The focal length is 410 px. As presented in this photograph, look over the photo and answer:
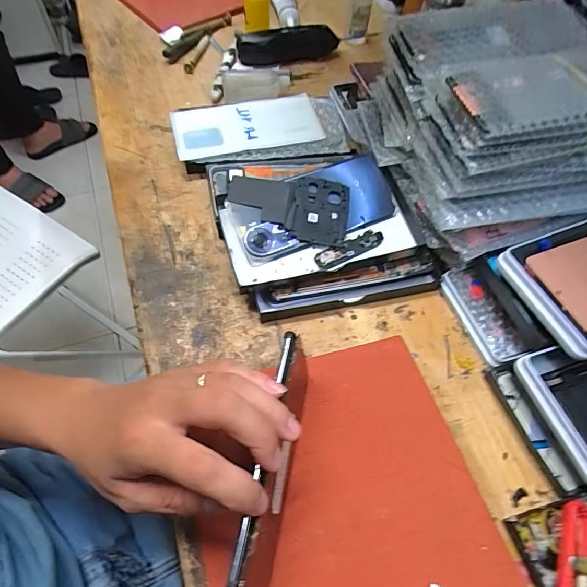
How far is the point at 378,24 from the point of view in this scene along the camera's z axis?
1.979 feet

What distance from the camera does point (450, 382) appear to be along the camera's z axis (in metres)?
0.347

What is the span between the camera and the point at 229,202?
0.386 metres

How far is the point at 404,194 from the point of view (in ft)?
1.370

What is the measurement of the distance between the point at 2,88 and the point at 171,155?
1151 millimetres

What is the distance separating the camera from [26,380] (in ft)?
0.957

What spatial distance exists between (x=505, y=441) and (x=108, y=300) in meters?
1.112

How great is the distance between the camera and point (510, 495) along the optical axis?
299 millimetres

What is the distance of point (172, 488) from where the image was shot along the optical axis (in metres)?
0.221

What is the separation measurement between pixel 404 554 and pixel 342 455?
0.075 metres

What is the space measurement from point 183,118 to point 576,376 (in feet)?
1.482

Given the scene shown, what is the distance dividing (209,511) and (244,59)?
0.558 m

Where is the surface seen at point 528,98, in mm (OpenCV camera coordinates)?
(167, -138, 316)

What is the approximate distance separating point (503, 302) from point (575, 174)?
0.115m

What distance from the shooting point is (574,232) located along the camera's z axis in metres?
0.348

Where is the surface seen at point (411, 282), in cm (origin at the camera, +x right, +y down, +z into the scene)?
(10.7, -0.9, 38.1)

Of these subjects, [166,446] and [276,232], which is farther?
[276,232]

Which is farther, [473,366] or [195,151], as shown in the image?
[195,151]

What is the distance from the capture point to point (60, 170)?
1.347 metres

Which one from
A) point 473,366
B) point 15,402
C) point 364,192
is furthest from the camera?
point 364,192

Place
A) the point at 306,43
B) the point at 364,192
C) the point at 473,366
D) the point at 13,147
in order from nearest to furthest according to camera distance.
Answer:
1. the point at 473,366
2. the point at 364,192
3. the point at 306,43
4. the point at 13,147

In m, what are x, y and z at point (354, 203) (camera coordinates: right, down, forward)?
(0.057, -0.084, 0.403)
